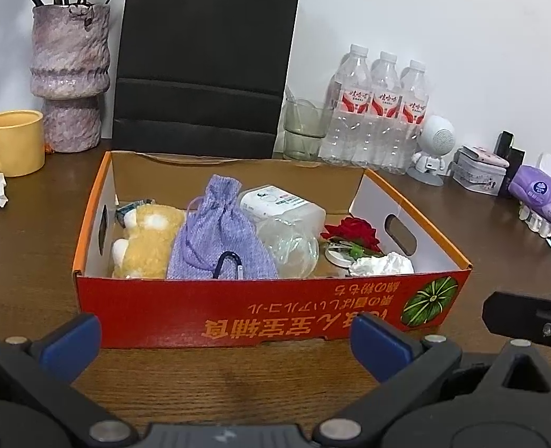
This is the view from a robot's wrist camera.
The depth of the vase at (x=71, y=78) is 49.8 cm.
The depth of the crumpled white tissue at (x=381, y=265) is 39.1 cm.
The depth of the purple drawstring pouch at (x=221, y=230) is 32.9 cm.
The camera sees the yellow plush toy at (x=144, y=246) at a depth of 29.6 cm.
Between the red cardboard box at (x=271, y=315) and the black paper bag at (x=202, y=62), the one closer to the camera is the red cardboard box.
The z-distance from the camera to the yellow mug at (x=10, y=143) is 43.8 cm.
